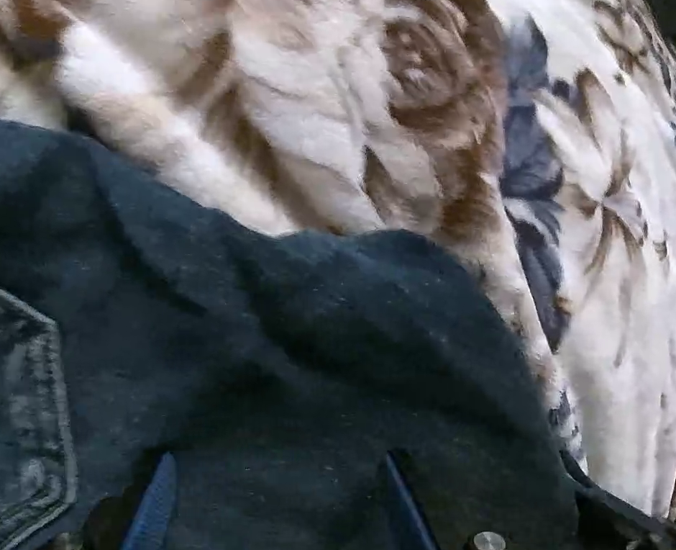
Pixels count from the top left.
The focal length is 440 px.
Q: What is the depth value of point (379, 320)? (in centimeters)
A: ~11.7 cm
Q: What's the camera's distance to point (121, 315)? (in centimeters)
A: ~11.1 cm
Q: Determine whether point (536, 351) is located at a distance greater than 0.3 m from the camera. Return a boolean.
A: false
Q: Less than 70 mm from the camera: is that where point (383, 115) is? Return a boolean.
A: false
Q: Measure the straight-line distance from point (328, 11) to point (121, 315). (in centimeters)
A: ~12.7 cm
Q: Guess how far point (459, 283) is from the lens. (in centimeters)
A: ~13.0 cm
